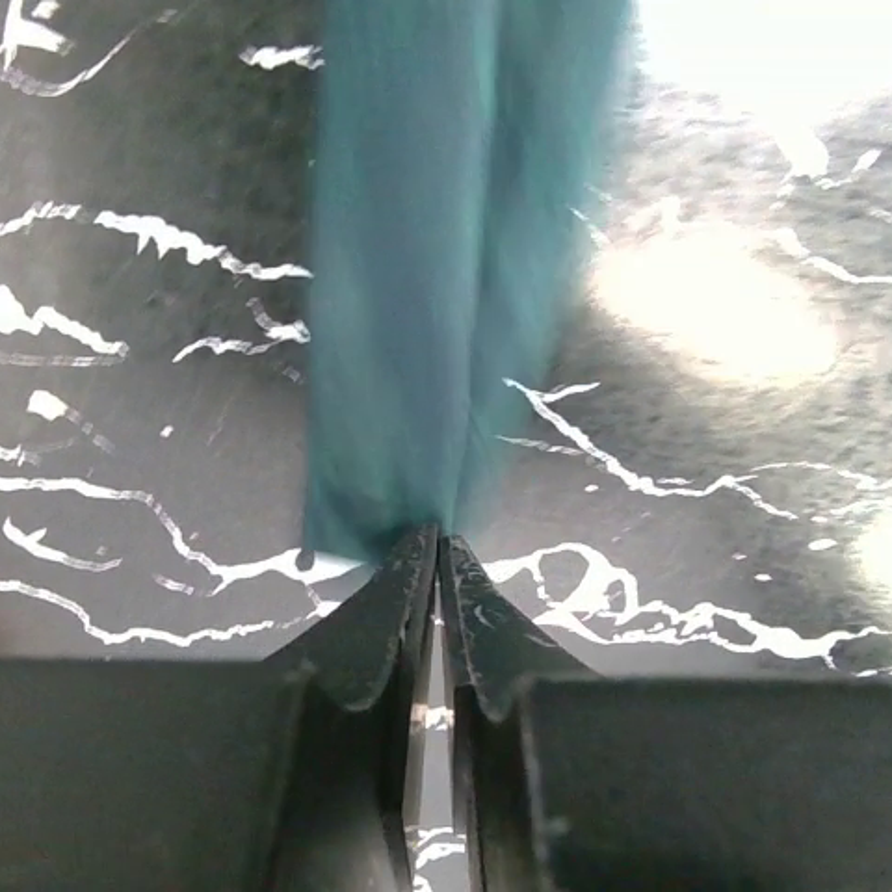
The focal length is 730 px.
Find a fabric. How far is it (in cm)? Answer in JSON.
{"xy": [456, 149], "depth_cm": 12.6}
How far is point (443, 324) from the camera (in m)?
0.142
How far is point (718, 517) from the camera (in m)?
0.163
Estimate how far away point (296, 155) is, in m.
0.128
